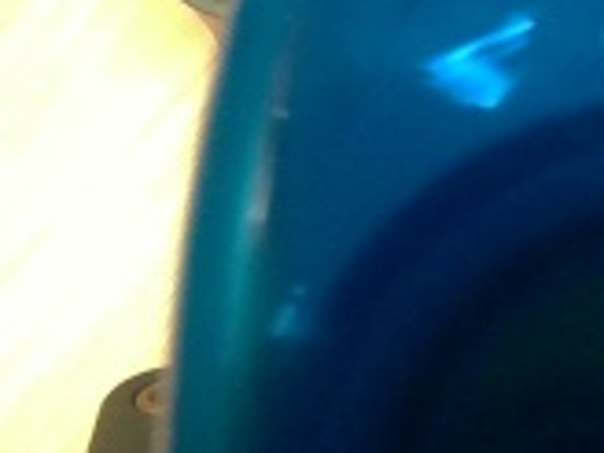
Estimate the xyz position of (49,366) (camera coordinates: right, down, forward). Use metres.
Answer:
(-0.059, 0.033, 0.201)

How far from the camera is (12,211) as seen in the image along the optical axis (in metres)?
0.21

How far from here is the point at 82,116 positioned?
8.11 inches

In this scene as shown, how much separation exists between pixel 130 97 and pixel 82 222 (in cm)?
3.2

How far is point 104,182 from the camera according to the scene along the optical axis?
0.20 m

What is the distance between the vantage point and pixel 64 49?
20.9 centimetres

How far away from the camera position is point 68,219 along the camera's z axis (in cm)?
20.4

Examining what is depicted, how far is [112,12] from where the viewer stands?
208 mm

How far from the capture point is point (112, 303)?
7.84 inches

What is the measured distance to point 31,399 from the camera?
20.1 cm

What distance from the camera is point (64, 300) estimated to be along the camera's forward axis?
7.94 inches

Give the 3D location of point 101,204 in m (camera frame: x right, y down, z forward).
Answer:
(-0.047, -0.005, 0.202)

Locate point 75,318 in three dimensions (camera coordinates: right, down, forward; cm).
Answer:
(-5.3, 2.2, 20.1)
